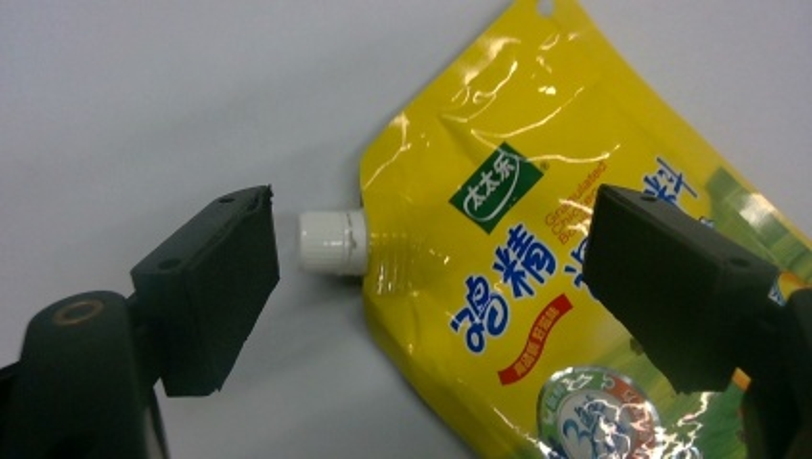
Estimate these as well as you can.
> If the robot turned its wrist camera as little as possible so that the yellow pouch just slipped out of view, would it turn left or right?
A. left B. right
A. left
> With x increasing to the right across the image, is the x-coordinate of the yellow pouch greater than that of the white screw cap at (330, 230)?
A. no B. yes
B. yes
